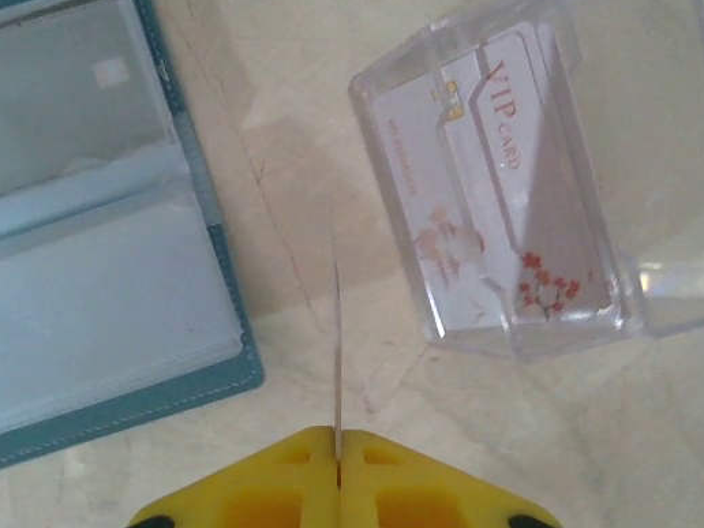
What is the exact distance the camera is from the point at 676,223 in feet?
0.69

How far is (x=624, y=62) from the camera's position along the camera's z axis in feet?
0.67

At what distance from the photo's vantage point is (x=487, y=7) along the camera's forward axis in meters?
0.20

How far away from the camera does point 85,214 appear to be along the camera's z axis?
17.7 centimetres

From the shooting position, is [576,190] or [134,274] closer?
[576,190]

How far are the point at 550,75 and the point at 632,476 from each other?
166 mm

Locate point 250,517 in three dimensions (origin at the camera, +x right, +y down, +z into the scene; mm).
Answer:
(-14, 34, 71)

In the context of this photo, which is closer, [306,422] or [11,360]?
[11,360]

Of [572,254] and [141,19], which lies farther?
[141,19]

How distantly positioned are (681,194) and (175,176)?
0.19 meters

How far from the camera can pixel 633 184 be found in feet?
0.68

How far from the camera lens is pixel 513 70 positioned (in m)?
0.15

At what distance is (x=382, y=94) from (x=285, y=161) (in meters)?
0.04

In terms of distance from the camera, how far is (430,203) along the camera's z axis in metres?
0.20

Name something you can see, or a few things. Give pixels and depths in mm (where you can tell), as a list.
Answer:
- card holder (71,202): 178 mm
- credit cards (487,202): 171 mm
- clear plastic box (665,134)

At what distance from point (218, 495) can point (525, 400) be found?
0.554 feet

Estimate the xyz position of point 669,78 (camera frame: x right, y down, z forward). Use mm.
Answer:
(120, -70, 206)

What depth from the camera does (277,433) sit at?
0.666 ft
